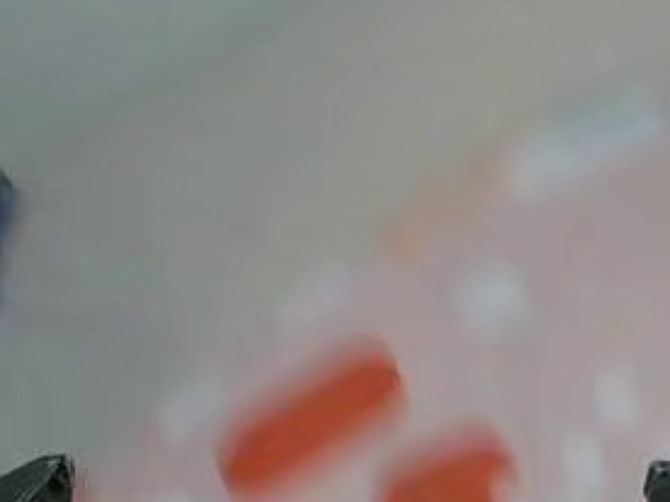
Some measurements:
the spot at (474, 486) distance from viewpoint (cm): 29.8
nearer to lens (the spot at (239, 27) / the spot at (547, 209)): spot at (547, 209)
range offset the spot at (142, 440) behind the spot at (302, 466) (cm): 7.2
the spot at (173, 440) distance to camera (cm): 38.7
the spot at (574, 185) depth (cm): 37.5
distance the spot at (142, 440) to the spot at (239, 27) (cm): 54.8
